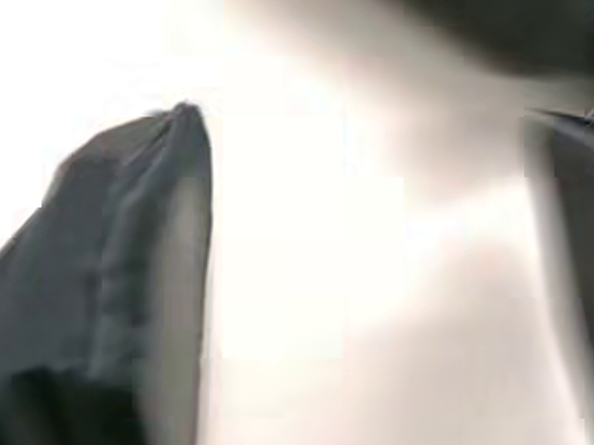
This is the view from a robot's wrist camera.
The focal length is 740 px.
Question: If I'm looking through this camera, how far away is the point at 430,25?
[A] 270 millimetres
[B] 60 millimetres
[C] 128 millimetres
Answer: C

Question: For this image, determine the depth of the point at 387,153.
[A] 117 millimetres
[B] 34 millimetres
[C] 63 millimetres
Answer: A

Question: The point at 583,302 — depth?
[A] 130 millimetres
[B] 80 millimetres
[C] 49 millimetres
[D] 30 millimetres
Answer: B

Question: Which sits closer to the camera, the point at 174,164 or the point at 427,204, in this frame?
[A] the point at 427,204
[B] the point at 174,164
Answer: B

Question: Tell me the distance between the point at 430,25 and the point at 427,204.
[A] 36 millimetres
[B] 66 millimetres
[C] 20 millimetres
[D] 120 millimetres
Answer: A

